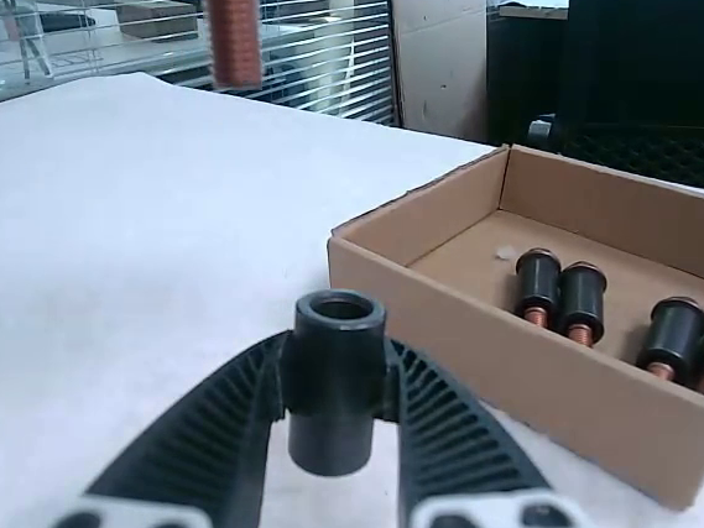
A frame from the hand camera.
Input: Camera-to-sleeve at pixel <338, 371> range? Roughly is fine. Say it as you would aloud.
Output: one hundred fourteen millimetres
Input: Camera-to-point <371, 204> range? Roughly is fine. Say it as you would aloud.
Output: three hundred ninety-three millimetres
Input: Camera-to-point <161, 390> range? Roughly is fine. Say it as you would aloud.
Output: two hundred thirty-nine millimetres
Input: Camera-to-point <47, 99> range? Roughly is fine. Say it as you would aloud.
Output: six hundred sixty-two millimetres
Input: Camera-to-point <163, 223> range? Roughly is fine. Say it as you would aloud.
Output: three hundred seventy-eight millimetres
Input: Camera-to-point <37, 423> range? Roughly is fine. Say it as you would aloud.
Output: two hundred twenty-six millimetres
Input: how far apart point <64, 246> and the sleeve at pixel <338, 371>
Roughly is fine. Say it as you would aloud.
Output: three hundred one millimetres
Input: Point <37, 423> from point <161, 390>, distance? Roughly is fine. Say it as you would aloud.
Output: forty-eight millimetres
